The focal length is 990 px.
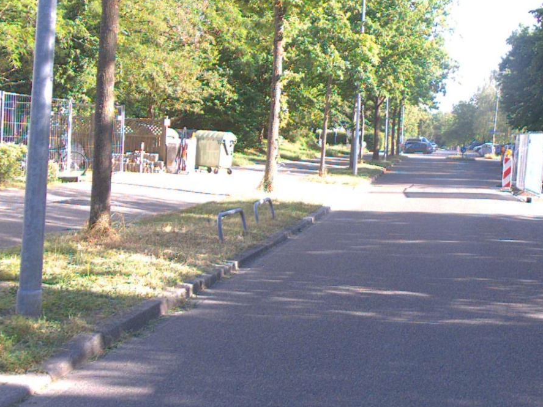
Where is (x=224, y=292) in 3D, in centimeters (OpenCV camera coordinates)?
(-47, 87, 1031)

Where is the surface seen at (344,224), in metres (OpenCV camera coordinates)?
(1.40, 0.38, 18.82)

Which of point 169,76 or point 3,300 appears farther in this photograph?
point 169,76

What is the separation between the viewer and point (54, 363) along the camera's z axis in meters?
6.78

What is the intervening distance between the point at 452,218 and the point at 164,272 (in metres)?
10.9

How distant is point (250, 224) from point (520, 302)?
764 cm

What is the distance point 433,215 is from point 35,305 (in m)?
14.5

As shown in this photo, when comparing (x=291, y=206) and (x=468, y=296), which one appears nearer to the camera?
(x=468, y=296)

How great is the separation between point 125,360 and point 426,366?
2117mm

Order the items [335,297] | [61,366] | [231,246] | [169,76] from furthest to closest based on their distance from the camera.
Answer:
[169,76] → [231,246] → [335,297] → [61,366]

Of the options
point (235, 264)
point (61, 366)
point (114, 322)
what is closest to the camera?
point (61, 366)

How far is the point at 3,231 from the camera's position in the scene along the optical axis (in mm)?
13743

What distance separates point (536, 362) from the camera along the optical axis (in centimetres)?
716

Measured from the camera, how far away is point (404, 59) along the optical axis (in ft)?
181

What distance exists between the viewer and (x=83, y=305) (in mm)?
8452

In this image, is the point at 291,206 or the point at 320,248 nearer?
the point at 320,248

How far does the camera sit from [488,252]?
14188mm

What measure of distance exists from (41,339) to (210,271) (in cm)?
406

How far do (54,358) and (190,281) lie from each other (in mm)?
3369

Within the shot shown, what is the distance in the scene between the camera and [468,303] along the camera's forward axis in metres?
9.65

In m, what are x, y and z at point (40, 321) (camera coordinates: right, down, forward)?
(-1.76, 0.85, 7.72)

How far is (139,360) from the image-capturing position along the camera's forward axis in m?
7.06

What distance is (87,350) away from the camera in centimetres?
702
